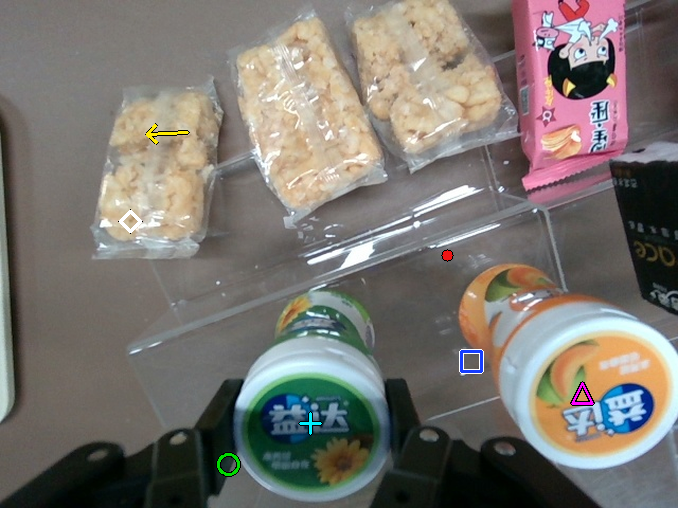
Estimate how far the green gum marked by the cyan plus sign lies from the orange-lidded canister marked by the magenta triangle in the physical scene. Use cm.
8.8 centimetres.
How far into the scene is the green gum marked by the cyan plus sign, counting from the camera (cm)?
13.2 centimetres.
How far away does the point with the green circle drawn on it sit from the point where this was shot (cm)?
12.7 centimetres.
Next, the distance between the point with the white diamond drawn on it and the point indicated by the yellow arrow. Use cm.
5.6 centimetres.
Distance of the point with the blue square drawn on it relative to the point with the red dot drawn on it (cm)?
8.3 centimetres.
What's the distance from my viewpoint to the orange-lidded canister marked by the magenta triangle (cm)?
12.9 centimetres.
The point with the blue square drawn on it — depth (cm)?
30.3 centimetres.
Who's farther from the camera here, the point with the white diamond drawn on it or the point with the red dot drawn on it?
The point with the red dot drawn on it.
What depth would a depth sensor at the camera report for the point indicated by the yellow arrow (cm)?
25.1 centimetres.
